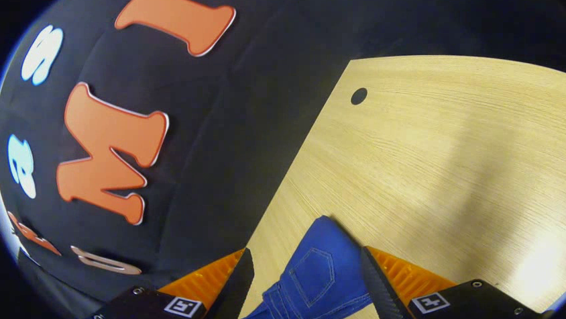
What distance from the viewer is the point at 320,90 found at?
24.18 inches

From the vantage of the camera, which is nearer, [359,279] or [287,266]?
[359,279]

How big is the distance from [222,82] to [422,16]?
58.2 centimetres

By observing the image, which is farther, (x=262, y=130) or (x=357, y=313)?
(x=262, y=130)

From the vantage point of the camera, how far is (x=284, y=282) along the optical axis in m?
0.389

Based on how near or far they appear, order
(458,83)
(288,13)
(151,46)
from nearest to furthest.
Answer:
1. (458,83)
2. (151,46)
3. (288,13)

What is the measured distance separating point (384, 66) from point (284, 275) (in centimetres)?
61.2

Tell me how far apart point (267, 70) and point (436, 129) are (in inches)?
16.72

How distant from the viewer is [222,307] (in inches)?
2.97

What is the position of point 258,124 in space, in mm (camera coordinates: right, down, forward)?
(-66, -105, 562)

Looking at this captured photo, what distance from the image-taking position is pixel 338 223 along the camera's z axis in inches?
15.82

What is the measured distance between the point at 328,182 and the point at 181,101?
1.319 feet

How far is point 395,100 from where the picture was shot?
389 millimetres

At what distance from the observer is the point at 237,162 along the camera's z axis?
575 millimetres

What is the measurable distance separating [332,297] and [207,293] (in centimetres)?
28.8

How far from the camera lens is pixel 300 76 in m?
0.563

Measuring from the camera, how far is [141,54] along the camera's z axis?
0.345 metres

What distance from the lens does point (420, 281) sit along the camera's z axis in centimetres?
7.9

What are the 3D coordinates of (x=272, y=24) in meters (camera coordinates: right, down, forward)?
(-0.036, -0.407, 0.467)

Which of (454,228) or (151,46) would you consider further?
(151,46)

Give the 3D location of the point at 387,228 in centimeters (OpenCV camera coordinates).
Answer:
(16.8, 12.8, 30.2)

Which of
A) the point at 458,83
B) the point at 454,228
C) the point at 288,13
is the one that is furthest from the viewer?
the point at 288,13

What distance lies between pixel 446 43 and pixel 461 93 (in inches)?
14.13
